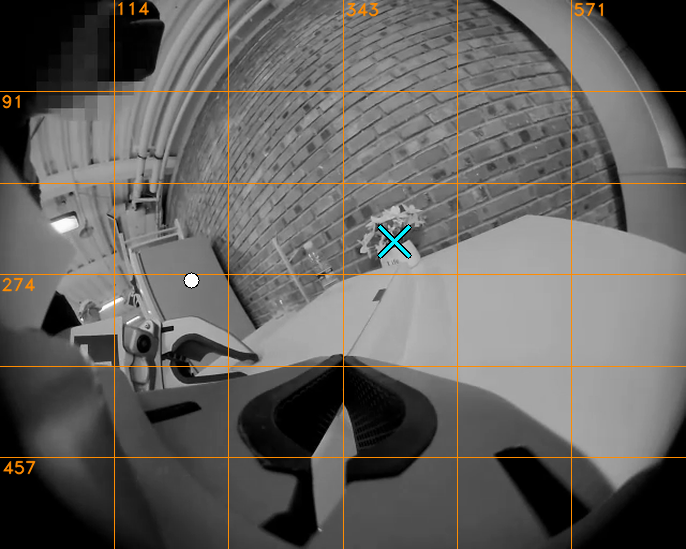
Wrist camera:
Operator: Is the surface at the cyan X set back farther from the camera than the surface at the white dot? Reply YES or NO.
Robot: NO
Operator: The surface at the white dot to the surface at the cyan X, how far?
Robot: 1176 mm
